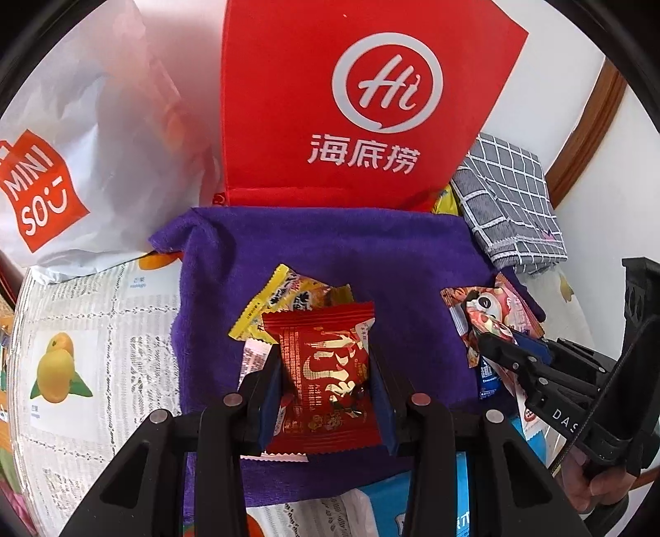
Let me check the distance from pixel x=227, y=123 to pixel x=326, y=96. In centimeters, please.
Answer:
7
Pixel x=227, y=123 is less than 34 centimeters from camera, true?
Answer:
yes
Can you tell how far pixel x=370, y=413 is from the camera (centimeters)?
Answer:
10
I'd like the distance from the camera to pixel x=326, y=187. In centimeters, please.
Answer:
21
